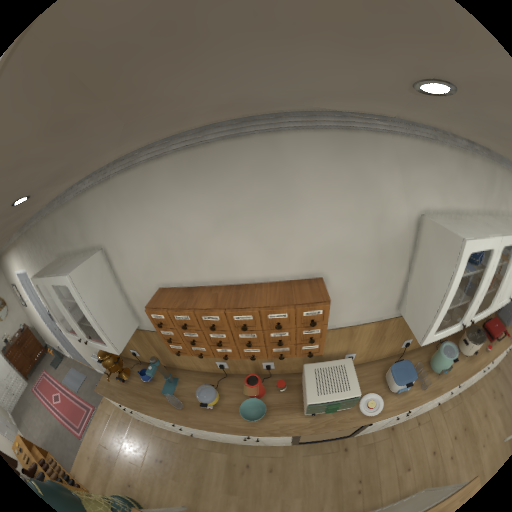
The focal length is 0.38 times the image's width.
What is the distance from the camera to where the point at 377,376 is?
1.112m

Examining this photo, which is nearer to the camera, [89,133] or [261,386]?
[89,133]

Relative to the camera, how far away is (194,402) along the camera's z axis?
1166 mm

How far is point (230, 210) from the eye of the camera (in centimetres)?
80.7

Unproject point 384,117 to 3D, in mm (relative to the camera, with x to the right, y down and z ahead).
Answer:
(506, -546, 513)

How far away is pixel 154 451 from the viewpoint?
3.921ft

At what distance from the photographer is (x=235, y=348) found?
929 mm

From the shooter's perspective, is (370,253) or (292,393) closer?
(370,253)

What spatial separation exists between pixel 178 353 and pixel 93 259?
0.753 metres

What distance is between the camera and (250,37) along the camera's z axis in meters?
0.137

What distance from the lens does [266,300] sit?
834 millimetres

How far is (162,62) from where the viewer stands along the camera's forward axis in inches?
6.04

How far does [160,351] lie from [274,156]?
162.3cm

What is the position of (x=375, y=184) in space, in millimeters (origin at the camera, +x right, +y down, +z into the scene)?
(515, -308, 694)

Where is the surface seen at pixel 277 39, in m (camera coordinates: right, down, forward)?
(0.029, -0.292, 0.144)

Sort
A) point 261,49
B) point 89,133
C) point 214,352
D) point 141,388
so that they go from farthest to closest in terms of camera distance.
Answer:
point 141,388
point 214,352
point 89,133
point 261,49

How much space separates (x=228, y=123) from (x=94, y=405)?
12.201 ft

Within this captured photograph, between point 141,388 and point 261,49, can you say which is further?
point 141,388

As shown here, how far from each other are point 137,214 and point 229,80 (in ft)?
2.623

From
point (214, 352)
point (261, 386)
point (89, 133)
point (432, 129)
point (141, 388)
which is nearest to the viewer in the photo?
point (89, 133)

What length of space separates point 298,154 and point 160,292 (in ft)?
3.203

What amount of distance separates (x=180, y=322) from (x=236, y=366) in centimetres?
73.8

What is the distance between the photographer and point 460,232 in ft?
1.600
